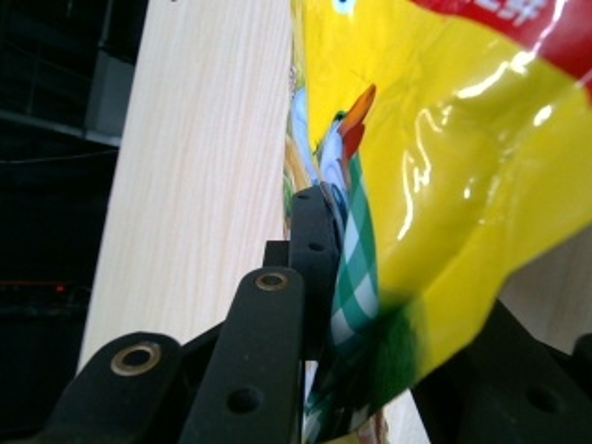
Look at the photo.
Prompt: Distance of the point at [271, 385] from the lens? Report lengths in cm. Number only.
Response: 5.5

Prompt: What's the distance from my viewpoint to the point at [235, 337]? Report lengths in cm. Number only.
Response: 6.5

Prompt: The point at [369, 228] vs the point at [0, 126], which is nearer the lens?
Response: point at [369, 228]

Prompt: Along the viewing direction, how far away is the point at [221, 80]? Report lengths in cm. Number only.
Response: 33.5

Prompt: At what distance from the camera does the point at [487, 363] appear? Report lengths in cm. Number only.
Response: 5.9

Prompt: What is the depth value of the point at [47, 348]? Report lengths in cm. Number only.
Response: 152.7

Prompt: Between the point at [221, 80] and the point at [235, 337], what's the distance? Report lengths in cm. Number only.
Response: 30.7

